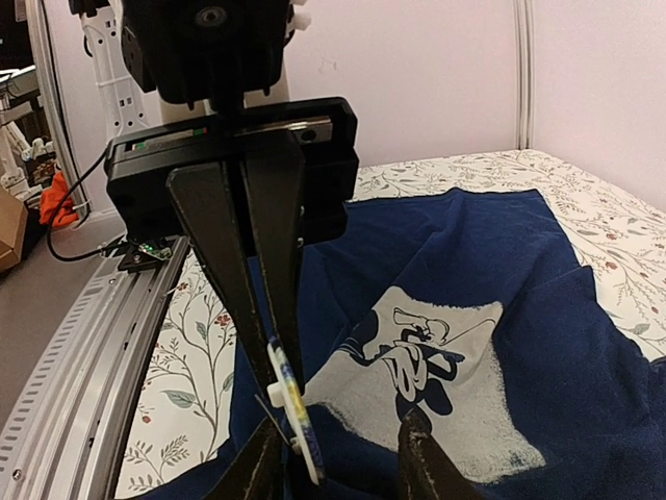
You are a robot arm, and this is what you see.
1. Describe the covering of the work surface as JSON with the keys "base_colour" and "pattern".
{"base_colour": "white", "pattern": "floral with leaves and stems"}
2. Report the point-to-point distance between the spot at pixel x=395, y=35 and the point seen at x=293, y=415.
0.719 m
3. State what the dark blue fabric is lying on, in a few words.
a floral-patterned surface
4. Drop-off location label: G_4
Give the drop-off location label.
The drop-off location label is G_4.
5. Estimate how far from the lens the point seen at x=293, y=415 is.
0.078 m
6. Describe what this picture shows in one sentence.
A black robotic gripper holds a thin, pale-edged object above a navy garment with a cartoon print, with metal rails to the left.
